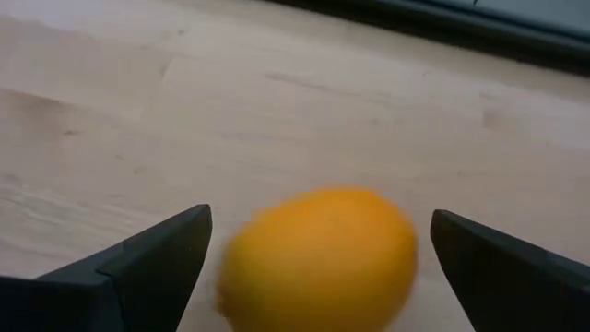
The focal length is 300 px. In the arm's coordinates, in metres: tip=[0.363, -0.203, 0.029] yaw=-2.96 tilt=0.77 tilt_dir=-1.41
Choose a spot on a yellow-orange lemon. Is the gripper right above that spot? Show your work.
Yellow-orange lemon: pixel (318, 258)
Spot straight below the gripper: (324, 221)
Offset right in the image: about -0.004 m
Offset up in the image: about -0.015 m
Image right, in the arm's axes = (cos(yaw), sin(yaw)) = (cos(-2.96), sin(-2.96)) = (-0.984, -0.181)
Image up, in the arm's axes = (-sin(yaw), cos(yaw)) = (0.181, -0.984)
Move = offset right * image right + offset up * image up = -0.004 * (-0.984, -0.181) + (-0.015) * (0.181, -0.984) = (0.001, 0.015) m
Goal = tip + move = (0.363, -0.203) + (0.001, 0.015) = (0.364, -0.188) m
Length of the move = sqrt(0.001^2 + 0.015^2) = 0.015 m
Lined up (within 0.02 m)? 0.015 < 0.02, so yes
